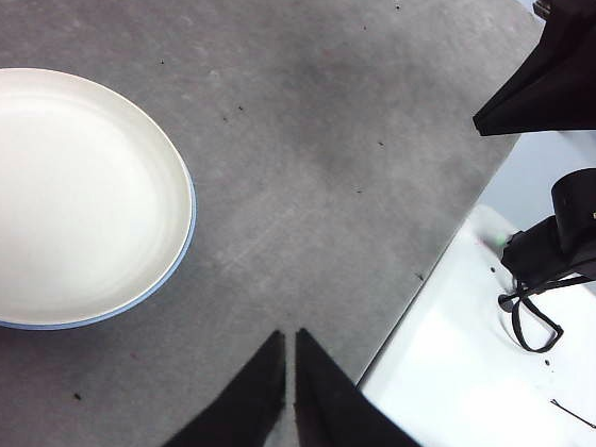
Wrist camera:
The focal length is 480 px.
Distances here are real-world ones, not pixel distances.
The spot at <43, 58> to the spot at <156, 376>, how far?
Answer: About 11.6in.
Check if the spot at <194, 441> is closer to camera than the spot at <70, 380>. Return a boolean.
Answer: true
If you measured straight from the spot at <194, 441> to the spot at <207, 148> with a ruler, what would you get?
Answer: I'd say 15.6in.
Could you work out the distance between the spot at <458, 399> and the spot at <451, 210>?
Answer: 8.2in
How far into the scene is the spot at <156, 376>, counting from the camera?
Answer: Roughly 13.5in from the viewpoint.
